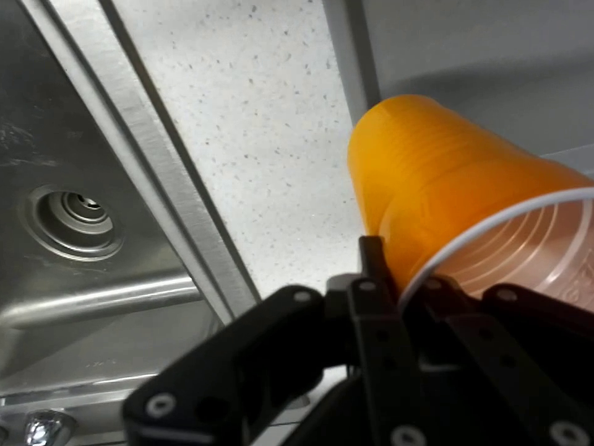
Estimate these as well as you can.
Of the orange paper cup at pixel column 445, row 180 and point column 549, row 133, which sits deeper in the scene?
Point column 549, row 133.

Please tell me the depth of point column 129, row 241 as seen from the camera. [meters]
0.537 m.

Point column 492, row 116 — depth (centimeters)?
28.6 cm.

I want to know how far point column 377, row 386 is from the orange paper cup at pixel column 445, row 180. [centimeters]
8.4 cm.

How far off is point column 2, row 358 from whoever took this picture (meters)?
0.557 m.

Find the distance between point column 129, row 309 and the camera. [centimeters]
56.5 cm.

